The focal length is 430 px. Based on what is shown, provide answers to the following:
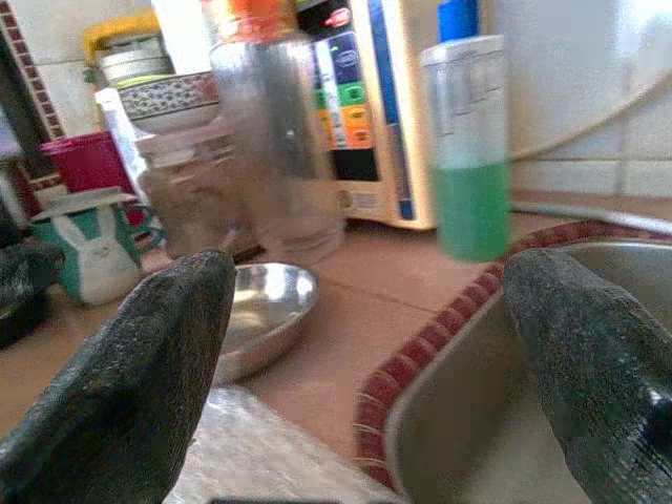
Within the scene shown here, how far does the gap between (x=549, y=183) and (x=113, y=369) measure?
1.613 ft

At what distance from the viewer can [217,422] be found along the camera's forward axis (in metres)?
0.216

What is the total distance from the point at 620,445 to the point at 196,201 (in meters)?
0.396

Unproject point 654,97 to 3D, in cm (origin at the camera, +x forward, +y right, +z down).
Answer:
(37.2, 28.3, -13.3)

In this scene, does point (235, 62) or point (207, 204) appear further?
point (207, 204)

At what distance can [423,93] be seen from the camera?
32.4cm

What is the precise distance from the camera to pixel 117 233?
40.9 centimetres

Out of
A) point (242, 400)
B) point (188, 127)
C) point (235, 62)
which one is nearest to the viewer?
point (242, 400)

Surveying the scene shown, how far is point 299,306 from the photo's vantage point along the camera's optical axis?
32.5 centimetres

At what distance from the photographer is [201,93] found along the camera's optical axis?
402 millimetres

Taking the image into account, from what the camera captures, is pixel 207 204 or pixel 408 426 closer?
pixel 408 426

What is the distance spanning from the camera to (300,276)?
0.334m

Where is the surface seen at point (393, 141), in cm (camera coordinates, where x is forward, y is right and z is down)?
(36.7, 4.9, -9.2)

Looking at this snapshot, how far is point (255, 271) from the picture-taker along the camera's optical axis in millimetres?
364

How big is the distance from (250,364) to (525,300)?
7.84 inches

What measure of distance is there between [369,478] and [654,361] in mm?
142

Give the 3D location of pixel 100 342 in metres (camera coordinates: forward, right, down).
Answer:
(0.062, -0.035, 0.014)

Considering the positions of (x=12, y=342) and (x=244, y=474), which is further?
(x=12, y=342)

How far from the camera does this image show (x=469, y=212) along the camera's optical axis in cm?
33.8

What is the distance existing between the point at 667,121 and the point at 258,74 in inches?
14.40

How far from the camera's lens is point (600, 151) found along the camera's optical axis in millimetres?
418

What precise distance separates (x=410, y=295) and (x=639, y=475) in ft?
0.873

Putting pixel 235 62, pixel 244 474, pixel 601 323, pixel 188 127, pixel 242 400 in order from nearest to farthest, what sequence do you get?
pixel 601 323
pixel 244 474
pixel 242 400
pixel 235 62
pixel 188 127
